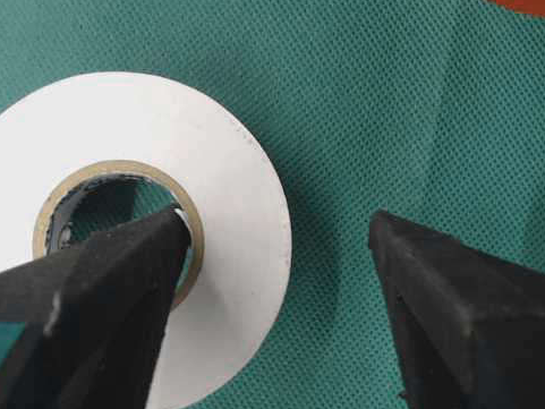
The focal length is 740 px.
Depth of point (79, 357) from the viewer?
~0.101 meters
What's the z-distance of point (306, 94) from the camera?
~0.177 meters
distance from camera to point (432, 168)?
~0.178 meters
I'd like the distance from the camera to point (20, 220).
~0.155 meters
